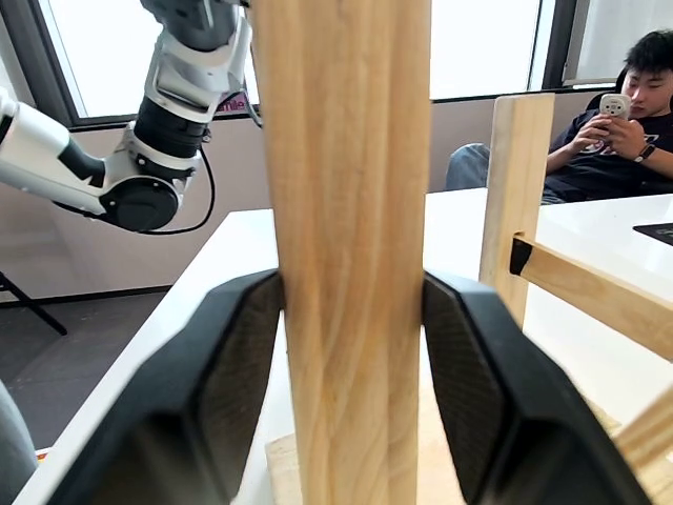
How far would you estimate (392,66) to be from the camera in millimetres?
80

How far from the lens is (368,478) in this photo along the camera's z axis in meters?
0.110

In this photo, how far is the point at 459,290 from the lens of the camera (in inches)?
3.08

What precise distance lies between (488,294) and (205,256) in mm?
592

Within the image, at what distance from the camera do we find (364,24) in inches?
3.01

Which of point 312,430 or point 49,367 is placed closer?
point 312,430

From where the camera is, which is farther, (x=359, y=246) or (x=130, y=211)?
(x=130, y=211)

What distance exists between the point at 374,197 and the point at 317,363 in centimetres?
5.4

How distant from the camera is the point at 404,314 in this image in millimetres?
96

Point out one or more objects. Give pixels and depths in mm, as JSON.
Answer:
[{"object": "upright leg", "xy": [347, 253], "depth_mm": 89}]

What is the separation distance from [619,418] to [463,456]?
0.925ft

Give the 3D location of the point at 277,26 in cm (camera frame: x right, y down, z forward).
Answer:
(-1.6, -5.8, 7.7)

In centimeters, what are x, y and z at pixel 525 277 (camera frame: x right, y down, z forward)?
(13.1, 0.8, 23.0)

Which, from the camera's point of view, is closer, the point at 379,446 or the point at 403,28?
the point at 403,28

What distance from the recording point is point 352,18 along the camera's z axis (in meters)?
0.076

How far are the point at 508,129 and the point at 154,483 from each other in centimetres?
24.9

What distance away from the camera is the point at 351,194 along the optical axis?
8.6 cm

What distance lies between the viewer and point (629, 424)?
0.541 ft
